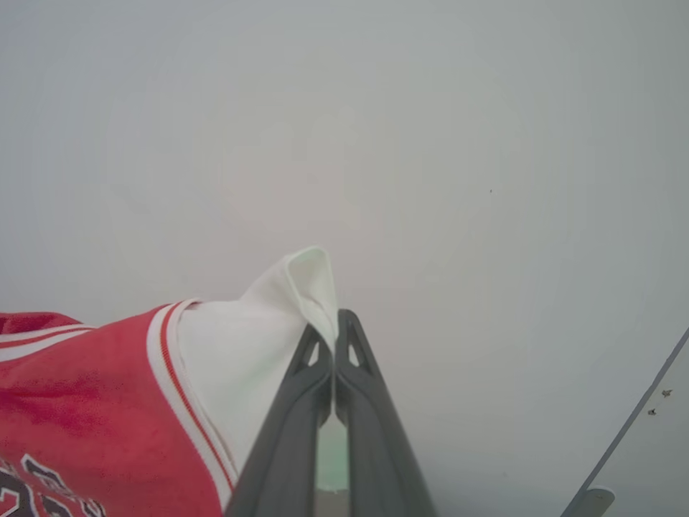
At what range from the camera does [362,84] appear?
0.34 meters

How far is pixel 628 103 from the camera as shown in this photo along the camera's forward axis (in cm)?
29.4

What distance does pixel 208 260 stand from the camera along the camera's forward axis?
476 mm

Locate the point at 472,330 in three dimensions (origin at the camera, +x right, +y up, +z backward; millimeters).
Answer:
(151, -85, -429)

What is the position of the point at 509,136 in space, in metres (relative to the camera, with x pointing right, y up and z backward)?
(0.148, 0.111, -0.325)

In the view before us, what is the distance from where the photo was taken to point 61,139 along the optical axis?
1.463 ft

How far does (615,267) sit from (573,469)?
0.33m

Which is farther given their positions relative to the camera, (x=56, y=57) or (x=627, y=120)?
(x=56, y=57)

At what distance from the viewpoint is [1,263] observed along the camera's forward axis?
598 millimetres

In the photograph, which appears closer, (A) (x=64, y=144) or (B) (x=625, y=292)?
(B) (x=625, y=292)

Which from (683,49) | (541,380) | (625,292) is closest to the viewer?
(683,49)

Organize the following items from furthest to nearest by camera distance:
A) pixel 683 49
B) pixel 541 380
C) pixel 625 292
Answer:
pixel 541 380, pixel 625 292, pixel 683 49

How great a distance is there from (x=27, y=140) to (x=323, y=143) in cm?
42.3

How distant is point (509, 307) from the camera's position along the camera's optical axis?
1.323 ft

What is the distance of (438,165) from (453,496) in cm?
54.4

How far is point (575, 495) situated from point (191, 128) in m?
0.77

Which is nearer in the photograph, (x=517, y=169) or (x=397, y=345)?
(x=517, y=169)

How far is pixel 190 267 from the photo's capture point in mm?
489

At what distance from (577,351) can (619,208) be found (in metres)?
0.17

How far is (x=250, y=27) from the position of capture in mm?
350

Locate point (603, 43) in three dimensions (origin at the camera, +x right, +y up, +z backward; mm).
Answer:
(205, 171, -282)

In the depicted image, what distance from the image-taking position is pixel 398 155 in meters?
0.35

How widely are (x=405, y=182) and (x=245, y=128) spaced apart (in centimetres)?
18.4
